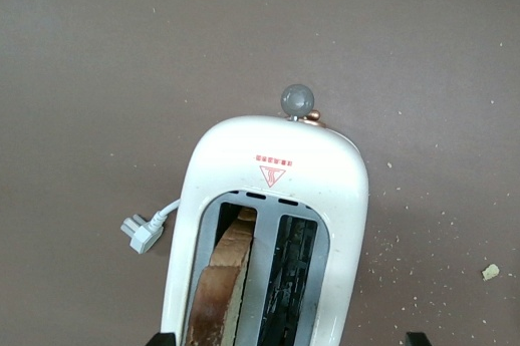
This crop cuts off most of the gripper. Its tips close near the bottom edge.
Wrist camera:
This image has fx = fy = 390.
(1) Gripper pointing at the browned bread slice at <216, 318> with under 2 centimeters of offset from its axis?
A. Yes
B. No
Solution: B
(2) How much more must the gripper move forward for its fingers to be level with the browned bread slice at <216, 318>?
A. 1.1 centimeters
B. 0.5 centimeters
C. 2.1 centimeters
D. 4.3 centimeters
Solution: D
